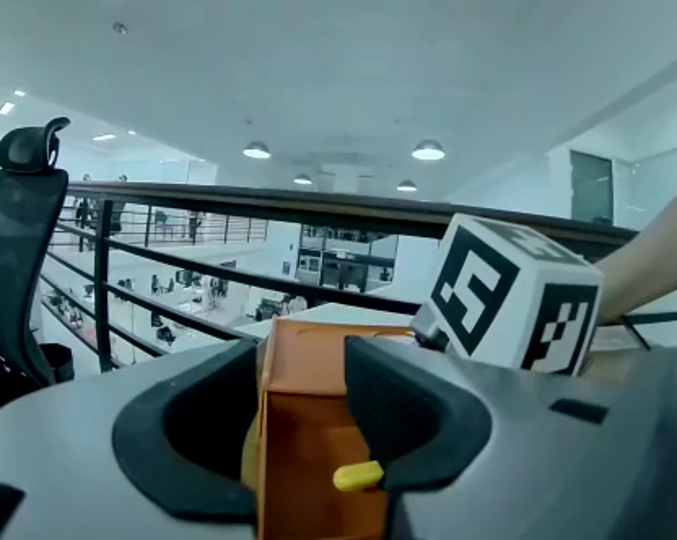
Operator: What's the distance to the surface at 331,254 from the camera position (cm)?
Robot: 788.0 cm
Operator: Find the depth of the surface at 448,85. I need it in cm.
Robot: 295.5 cm
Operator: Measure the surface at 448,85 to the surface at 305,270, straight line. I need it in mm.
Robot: 6267 mm
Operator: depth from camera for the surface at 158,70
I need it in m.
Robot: 2.233 m
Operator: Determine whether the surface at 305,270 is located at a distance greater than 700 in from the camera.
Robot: No
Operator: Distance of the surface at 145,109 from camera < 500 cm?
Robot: Yes
